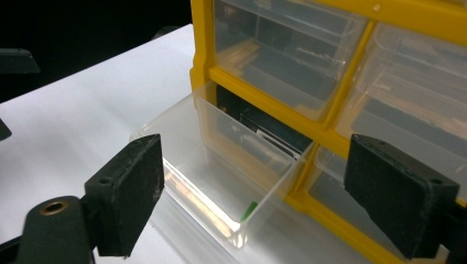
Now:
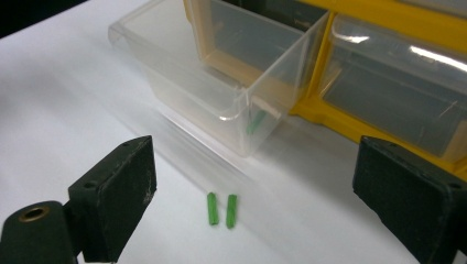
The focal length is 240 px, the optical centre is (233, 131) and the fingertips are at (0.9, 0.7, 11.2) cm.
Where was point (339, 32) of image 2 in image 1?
[321, 160]
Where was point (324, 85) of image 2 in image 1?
[309, 183]
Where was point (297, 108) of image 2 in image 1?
[287, 200]
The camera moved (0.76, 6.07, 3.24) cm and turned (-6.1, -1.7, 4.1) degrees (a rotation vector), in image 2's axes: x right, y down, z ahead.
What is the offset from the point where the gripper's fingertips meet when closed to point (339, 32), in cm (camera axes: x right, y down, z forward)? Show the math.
Same point in image 1: (321, 160)
Lens distortion: small
With the camera's turn undone = (321, 160) rotated by (6.1, 1.7, -4.1) degrees = (330, 128)
Shift in y = 128 - 32 = 96 px
Pixels from centre = 128 - 131 = -3 px
Depth = (focal length * move down - pixels from centre * move ahead) / shift = (240 * 6.07 - (-3) * 3.24) / 96 = (1456.8 - (-9.72)) / 96 = 1466.52 / 96 = 15.3 cm
Right of the camera ~ 6.9 cm
Down from the camera ~ -6.4 cm
From the fingertips = (right, down, depth) - fingertips = (6.9, -6.4, 15.3) - (0.9, 0.7, 11.2) = (6.0, -7.1, 4.1) cm
Between the fingers? no
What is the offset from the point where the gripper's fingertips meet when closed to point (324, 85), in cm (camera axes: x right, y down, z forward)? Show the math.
Same point in image 1: (309, 183)
Lens distortion: small
With the camera's turn undone = (309, 183) rotated by (6.1, 1.7, -4.1) degrees = (318, 151)
Shift in y = 151 - 85 = 66 px
Pixels from centre = 151 - 131 = 20 px
Depth = (focal length * move down - pixels from centre * move ahead) / shift = (240 * 6.07 - 20 * 3.24) / 66 = (1456.8 - 64.8) / 66 = 1392 / 66 = 21.1 cm
Right of the camera = (x - centre x) * depth / focal length = (324 - 233) * 21.1 / 240 = 8.0 cm
Down from the camera = (y - centre y) * depth / focal length = (85 - 131) * 21.1 / 240 = -4.0 cm
From the fingertips = (right, down, depth) - fingertips = (8.0, -4.0, 21.1) - (0.9, 0.7, 11.2) = (7.1, -4.7, 9.9) cm
Between the fingers? no
